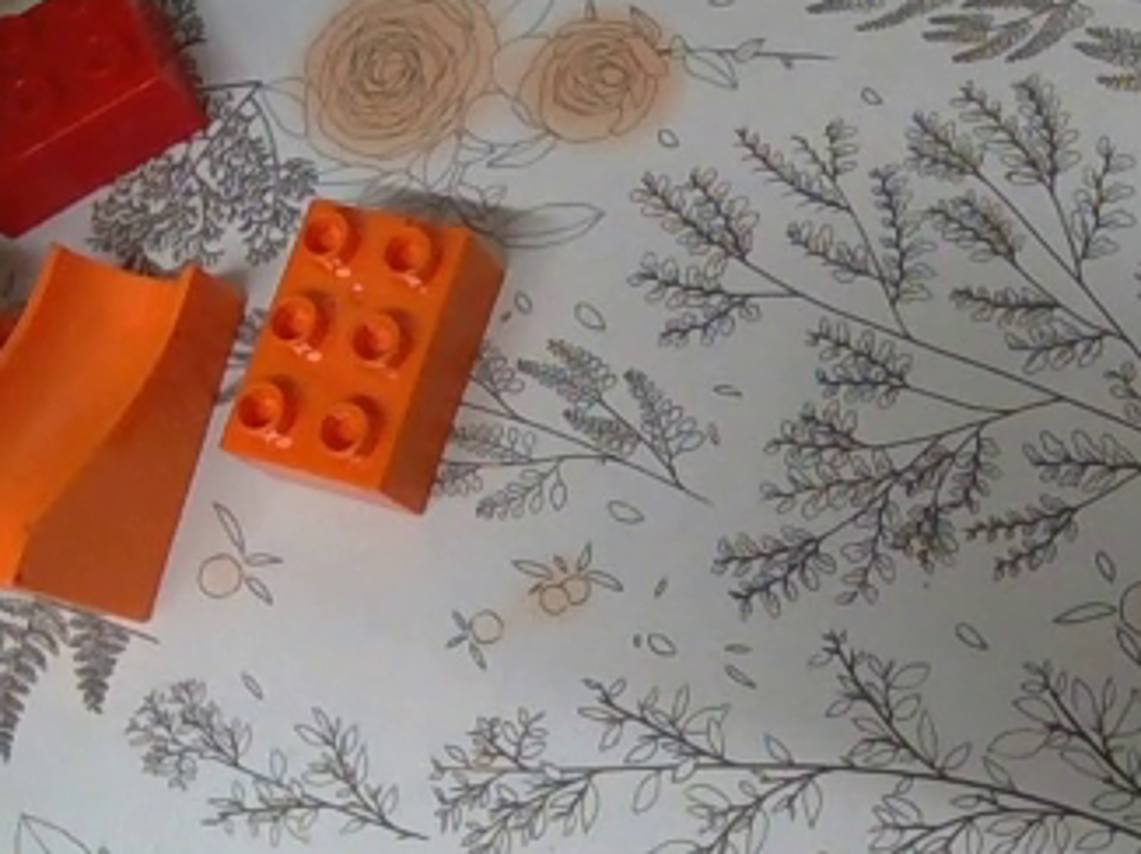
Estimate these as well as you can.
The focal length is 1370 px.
Should a planner that only sees the right half of the picture be able to grasp the orange brick @ [365, 351]? Answer: No.
Cutting the print down the middle and keeping only the left piece, would you still have most of the orange brick @ [365, 351]? Answer: Yes.
